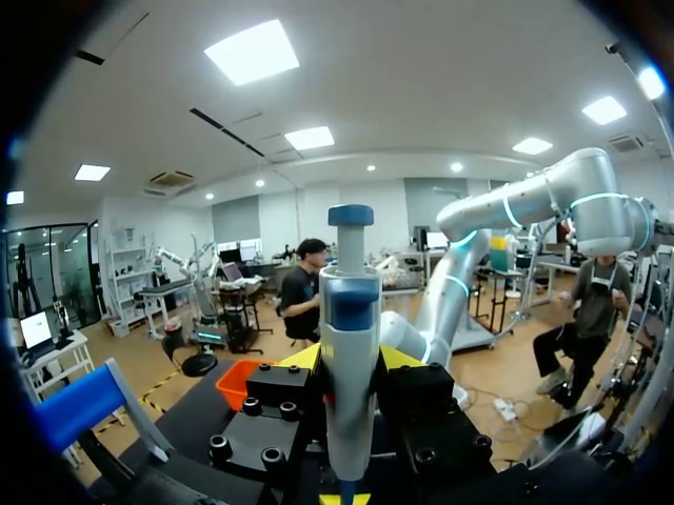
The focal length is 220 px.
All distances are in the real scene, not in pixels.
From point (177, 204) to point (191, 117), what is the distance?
3714mm

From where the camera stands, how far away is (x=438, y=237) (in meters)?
4.938

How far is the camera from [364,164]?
394.9cm

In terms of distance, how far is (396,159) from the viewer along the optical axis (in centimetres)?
370.2

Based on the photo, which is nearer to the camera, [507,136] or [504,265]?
[504,265]

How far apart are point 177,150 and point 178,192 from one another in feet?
6.639

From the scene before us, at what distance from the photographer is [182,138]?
1.838 m

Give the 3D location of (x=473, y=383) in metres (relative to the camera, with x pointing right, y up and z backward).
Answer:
(0.995, -0.955, -1.389)

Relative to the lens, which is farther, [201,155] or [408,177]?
[408,177]

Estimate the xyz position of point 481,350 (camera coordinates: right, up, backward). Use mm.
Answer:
(1335, -874, -1827)

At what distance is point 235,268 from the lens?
8.436 feet

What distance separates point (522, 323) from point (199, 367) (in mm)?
3452

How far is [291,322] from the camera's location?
5.825ft

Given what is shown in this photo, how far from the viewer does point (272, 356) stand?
2.175m

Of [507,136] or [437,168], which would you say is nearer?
[507,136]

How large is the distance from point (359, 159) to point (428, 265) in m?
2.668

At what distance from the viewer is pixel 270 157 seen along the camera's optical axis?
326.4cm

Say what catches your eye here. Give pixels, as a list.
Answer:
- pipette (348,348)
